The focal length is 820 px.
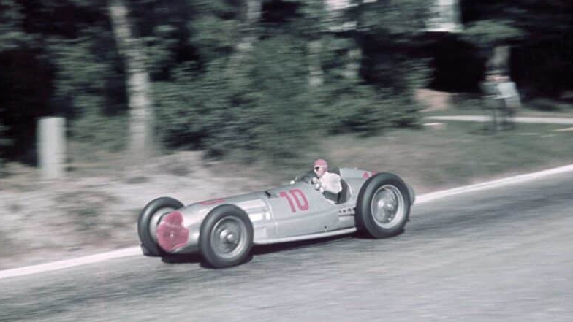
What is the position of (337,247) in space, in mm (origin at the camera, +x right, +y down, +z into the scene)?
(630, 1070, 10167)

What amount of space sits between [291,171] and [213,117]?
195cm

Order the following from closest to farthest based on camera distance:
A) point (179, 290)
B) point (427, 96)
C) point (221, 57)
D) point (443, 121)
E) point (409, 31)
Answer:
point (179, 290) → point (221, 57) → point (409, 31) → point (443, 121) → point (427, 96)

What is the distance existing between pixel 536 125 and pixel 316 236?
42.8 feet

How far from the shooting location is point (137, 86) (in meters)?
15.8

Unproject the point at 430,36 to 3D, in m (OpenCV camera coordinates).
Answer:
(5.73, -4.96, 32.70)

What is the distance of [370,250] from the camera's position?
388 inches

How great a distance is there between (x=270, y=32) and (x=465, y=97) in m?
13.4

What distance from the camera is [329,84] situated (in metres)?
19.2

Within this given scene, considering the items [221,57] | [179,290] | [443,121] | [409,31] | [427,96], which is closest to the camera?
[179,290]

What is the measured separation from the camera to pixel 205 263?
945 cm

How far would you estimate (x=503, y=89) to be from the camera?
66.1ft

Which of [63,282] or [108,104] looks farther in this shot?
[108,104]

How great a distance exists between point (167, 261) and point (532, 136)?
11841mm

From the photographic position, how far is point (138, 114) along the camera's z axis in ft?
52.2

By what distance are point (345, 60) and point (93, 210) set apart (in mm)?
9323

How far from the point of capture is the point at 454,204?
1302 centimetres

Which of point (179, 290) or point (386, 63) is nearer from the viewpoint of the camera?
point (179, 290)

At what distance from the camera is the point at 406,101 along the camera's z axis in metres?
20.1

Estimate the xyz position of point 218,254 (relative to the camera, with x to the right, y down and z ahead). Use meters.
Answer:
(-0.75, 1.03, 9.05)

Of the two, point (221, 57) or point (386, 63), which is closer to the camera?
point (221, 57)

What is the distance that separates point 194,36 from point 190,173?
3121mm

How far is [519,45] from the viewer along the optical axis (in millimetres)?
30158
